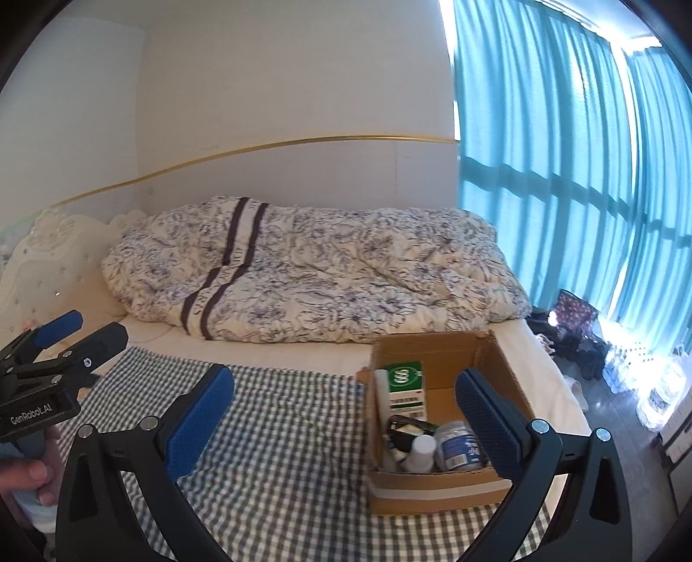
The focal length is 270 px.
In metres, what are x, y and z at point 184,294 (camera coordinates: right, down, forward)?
(-0.559, 0.013, 0.805)

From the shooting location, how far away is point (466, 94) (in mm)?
1028

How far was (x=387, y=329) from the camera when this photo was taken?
662 millimetres

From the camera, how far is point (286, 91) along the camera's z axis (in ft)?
3.60

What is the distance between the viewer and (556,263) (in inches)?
54.08

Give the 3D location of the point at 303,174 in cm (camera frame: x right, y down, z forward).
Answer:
(-21.8, -59.8, 128.1)

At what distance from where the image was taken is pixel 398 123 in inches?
44.15

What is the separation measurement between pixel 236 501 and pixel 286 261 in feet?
2.66

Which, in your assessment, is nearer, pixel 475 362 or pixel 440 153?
pixel 475 362

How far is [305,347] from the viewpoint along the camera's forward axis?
69.7cm

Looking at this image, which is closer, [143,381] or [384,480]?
[384,480]

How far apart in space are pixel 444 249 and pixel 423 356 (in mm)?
454

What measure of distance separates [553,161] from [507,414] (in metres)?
1.76

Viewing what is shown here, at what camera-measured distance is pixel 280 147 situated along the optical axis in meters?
1.23

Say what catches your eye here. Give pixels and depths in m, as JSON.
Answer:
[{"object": "white bottle", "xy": [422, 452], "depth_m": 0.301}, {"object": "blue-labelled jar", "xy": [459, 445], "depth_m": 0.308}, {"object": "box", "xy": [437, 489], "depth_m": 0.230}]

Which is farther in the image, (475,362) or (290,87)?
(290,87)

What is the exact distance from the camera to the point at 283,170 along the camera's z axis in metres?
1.28

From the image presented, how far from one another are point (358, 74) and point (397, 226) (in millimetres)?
882
